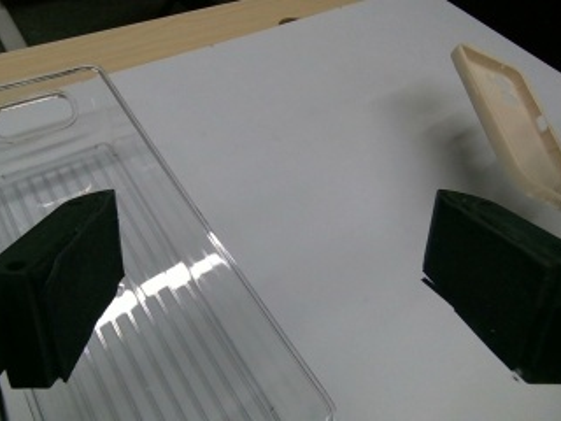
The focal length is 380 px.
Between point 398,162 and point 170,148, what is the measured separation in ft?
0.680

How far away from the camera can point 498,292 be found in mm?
79

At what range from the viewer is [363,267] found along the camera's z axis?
0.949 feet

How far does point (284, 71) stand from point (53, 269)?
14.86 inches

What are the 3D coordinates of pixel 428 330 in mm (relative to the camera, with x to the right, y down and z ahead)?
(102, 83, 272)

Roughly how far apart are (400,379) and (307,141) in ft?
0.680

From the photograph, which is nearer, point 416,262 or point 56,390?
point 56,390

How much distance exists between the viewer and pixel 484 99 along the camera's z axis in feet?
1.043

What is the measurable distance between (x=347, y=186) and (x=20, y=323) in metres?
0.292

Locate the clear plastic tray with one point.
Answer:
(144, 290)

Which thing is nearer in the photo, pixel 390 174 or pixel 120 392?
pixel 120 392

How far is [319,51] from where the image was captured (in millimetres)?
439

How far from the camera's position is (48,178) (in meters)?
0.268

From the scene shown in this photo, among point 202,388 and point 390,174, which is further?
point 390,174

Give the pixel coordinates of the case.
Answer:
[516,132]

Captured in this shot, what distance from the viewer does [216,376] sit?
0.222m

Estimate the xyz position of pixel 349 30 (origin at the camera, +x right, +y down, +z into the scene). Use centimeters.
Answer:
(8.5, -22.3, 47.8)

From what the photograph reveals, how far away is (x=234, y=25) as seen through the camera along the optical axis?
467 mm

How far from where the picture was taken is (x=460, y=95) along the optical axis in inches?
17.63
